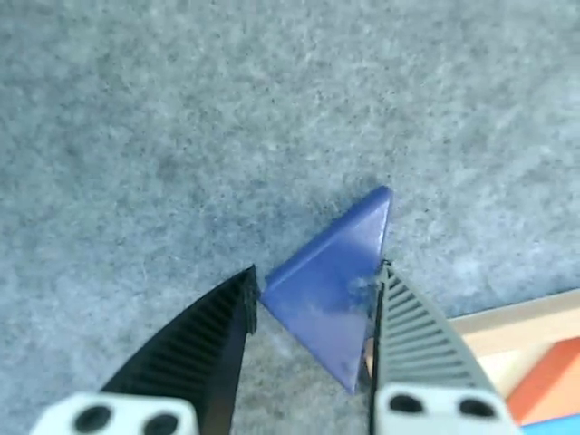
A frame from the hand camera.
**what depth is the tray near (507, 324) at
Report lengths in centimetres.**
It's roughly 11.7 cm from the lens.

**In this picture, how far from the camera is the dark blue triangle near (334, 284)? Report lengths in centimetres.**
Roughly 11.6 cm from the viewpoint.

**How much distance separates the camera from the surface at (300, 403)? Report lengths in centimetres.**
The depth is 13.7 cm.

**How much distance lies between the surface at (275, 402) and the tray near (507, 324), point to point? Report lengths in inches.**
approx 3.0 in

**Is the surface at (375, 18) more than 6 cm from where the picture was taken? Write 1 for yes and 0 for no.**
1

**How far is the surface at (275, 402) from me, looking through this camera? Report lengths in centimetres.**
Somewhere near 13.7 cm.

